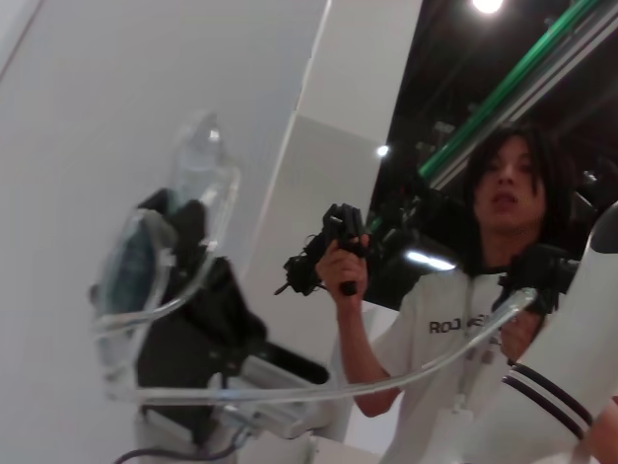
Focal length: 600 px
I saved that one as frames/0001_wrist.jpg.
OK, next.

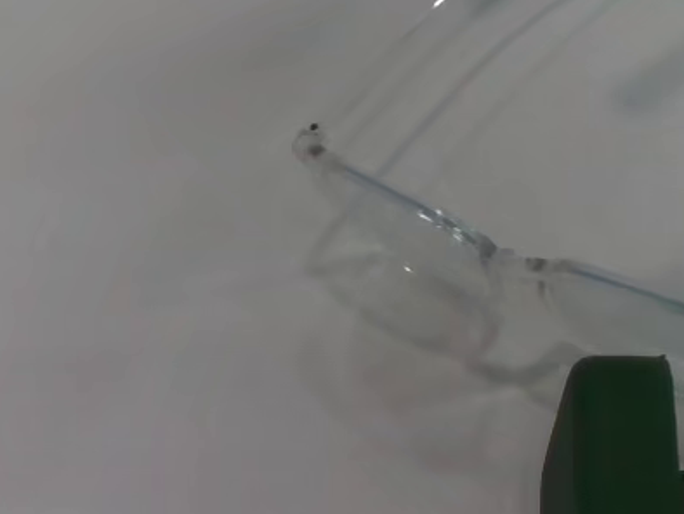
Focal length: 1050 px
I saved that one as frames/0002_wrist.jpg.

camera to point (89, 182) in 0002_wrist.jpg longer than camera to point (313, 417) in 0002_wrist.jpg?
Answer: Yes.
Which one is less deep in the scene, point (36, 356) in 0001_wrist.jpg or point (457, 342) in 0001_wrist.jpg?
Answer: point (36, 356) in 0001_wrist.jpg
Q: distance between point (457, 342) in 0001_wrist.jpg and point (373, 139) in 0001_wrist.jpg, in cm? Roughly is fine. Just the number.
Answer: 117
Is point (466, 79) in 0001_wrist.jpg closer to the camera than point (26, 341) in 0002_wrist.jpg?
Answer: No.
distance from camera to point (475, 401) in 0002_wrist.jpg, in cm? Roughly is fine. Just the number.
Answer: 26
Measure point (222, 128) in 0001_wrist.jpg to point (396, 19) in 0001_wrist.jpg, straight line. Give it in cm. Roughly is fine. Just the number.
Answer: 158
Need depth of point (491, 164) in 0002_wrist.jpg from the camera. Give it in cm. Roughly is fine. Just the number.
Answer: 30
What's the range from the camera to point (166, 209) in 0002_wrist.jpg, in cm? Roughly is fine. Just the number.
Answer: 34
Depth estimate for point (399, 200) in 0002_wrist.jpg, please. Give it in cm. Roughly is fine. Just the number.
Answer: 31
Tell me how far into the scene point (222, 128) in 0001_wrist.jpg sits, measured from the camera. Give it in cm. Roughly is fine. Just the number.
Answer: 83
